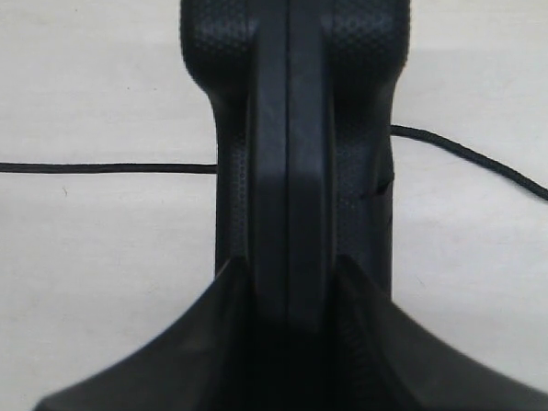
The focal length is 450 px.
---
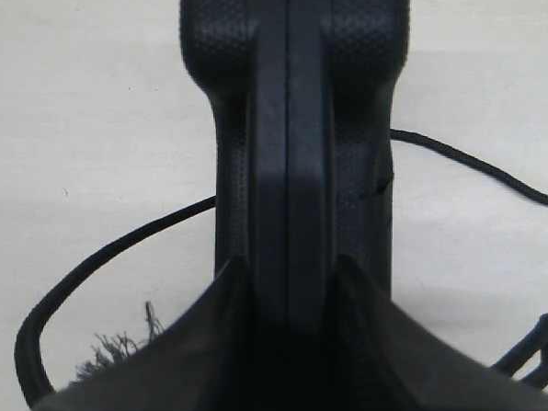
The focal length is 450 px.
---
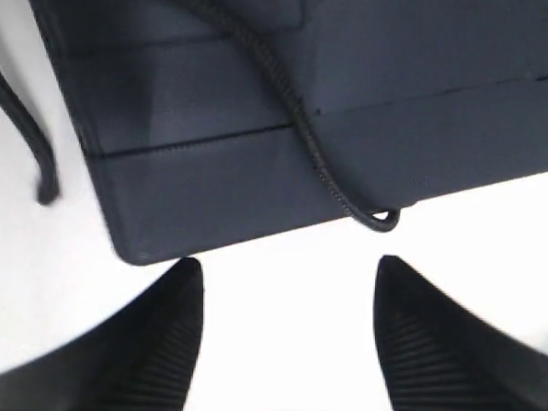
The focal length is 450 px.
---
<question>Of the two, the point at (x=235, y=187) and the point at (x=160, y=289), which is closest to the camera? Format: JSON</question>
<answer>{"result": "point at (x=160, y=289)"}</answer>
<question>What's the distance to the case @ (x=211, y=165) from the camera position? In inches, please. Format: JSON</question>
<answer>{"result_in": 6.8}</answer>
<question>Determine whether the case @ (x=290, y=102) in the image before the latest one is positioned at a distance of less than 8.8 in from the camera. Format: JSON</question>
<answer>{"result": true}</answer>
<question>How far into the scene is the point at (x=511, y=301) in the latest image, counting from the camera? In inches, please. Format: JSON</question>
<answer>{"result_in": 19.2}</answer>
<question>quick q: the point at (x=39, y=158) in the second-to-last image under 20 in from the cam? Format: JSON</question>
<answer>{"result": true}</answer>
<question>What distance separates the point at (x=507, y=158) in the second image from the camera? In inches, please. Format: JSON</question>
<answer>{"result_in": 12.1}</answer>
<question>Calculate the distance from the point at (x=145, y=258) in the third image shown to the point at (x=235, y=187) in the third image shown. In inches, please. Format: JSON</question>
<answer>{"result_in": 1.9}</answer>
